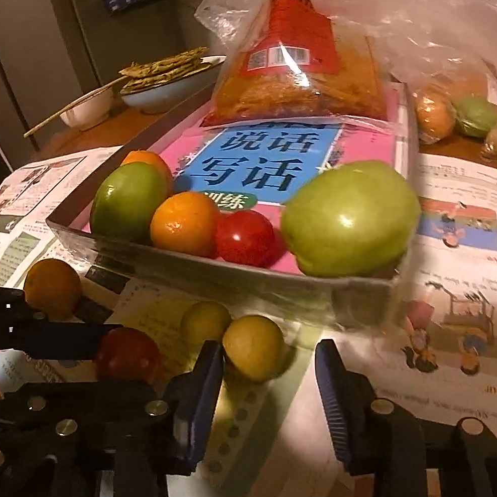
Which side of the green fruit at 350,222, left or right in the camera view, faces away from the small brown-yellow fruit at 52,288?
right
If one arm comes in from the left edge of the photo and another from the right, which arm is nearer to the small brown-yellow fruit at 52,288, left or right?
left
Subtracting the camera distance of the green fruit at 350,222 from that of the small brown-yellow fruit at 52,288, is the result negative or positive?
positive
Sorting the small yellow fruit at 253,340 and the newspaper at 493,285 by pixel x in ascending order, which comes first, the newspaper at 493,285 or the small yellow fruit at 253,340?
the small yellow fruit
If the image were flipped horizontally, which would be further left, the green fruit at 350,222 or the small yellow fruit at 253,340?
the green fruit
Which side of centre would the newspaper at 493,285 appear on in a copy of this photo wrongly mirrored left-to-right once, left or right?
left
